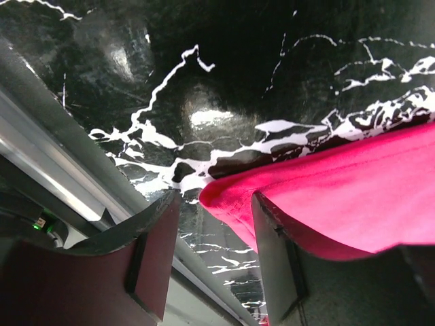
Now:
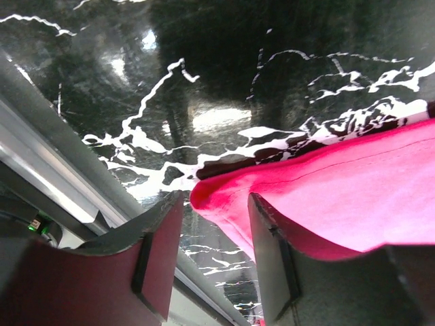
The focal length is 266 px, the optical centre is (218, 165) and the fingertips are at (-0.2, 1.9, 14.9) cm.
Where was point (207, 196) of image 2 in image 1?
[218, 194]
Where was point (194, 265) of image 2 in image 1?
[202, 263]
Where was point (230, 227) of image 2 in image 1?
[242, 227]
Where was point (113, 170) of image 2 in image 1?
[121, 166]
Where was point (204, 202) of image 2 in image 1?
[216, 200]
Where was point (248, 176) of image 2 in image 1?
[264, 173]
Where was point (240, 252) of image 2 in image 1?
[251, 251]
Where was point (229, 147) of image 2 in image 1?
[244, 142]
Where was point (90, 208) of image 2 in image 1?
[97, 205]
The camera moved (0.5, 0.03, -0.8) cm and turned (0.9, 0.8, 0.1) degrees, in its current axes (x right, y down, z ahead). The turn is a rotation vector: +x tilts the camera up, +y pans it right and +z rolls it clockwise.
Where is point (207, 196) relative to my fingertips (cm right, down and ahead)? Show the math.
In image 1: (218, 194)
Lens distortion: small
Corrected for the turn = (218, 194) rotated by (-0.9, -0.8, -0.1) degrees = (214, 198)
Shift in x = 214 − 207 = 7 px, too small to triangulate
Depth ≈ 14.9 cm
Right of the camera = (x − centre x) × depth ÷ focal length = (207 − 218) × 14.9 ÷ 266 = -0.6 cm
Down from the camera = (y − centre y) × depth ÷ focal length = (196 − 165) × 14.9 ÷ 266 = 1.7 cm
From the fingertips = (right, down, depth) − fingertips = (-0.6, 1.7, 14.9) − (-0.2, 1.9, 14.9) = (-0.4, -0.2, 0.0) cm
Between the fingers? yes
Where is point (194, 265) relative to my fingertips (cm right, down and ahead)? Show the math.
In image 1: (202, 263)
Lens distortion: small
Corrected for the turn = (202, 263) rotated by (-0.9, -0.8, -0.1) degrees = (198, 268)
Shift in x = 198 − 194 = 4 px, too small to triangulate
Depth ≈ 24.3 cm
Right of the camera = (x − centre x) × depth ÷ focal length = (194 − 218) × 24.3 ÷ 266 = -2.2 cm
Down from the camera = (y − centre y) × depth ÷ focal length = (265 − 165) × 24.3 ÷ 266 = 9.1 cm
From the fingertips = (right, down, depth) − fingertips = (-2.2, 9.1, 24.3) − (-0.2, 1.9, 14.9) = (-2.0, 7.2, 9.4) cm
Between the fingers? no
